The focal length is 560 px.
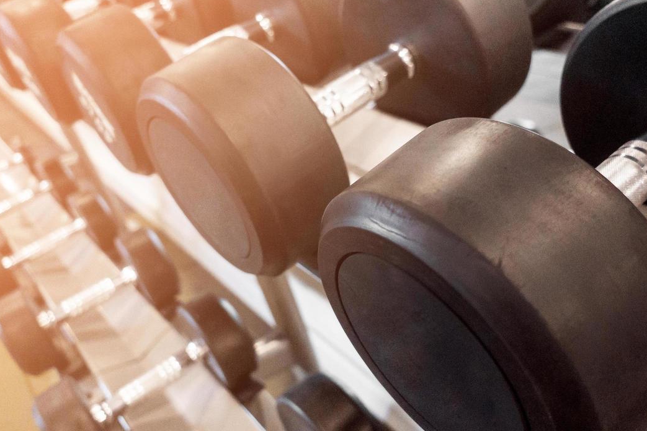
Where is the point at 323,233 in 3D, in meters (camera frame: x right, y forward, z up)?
(0.00, 0.43, -0.01)

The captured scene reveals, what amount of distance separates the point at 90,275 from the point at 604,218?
45.5 inches

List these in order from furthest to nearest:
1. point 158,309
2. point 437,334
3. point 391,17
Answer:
1. point 158,309
2. point 391,17
3. point 437,334

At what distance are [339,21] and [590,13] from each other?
599 mm

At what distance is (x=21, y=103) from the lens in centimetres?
261

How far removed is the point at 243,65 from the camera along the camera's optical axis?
63 centimetres

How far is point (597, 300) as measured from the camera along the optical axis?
0.34 m

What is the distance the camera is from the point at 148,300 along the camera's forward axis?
117cm

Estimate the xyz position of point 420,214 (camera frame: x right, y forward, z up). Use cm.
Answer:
(6, 35, 0)

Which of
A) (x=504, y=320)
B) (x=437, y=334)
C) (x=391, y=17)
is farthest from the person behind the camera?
(x=391, y=17)

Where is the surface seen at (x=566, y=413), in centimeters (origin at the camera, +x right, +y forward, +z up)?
(15, 34, -12)

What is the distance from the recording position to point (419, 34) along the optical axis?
2.51ft

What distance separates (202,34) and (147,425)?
81cm

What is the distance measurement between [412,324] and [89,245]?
111 centimetres

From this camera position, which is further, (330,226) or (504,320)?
(330,226)

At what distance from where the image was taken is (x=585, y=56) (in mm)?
628

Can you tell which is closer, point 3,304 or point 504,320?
point 504,320

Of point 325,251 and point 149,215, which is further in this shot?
point 149,215

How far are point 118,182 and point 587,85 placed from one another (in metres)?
1.44

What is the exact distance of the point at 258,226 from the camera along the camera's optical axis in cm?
61

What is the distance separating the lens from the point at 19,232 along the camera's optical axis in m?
1.46

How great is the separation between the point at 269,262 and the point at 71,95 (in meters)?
0.84

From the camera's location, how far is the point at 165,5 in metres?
1.24
